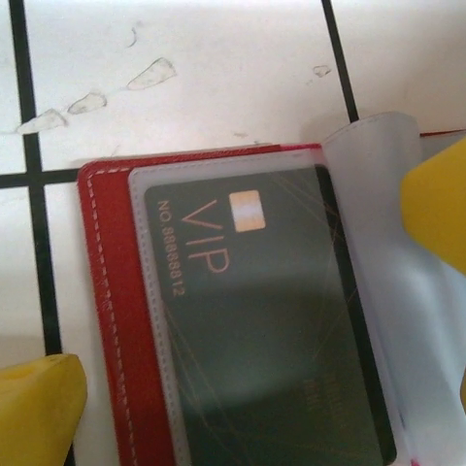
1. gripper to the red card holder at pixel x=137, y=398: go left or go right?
left
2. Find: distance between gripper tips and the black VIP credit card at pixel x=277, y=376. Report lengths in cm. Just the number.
0.6
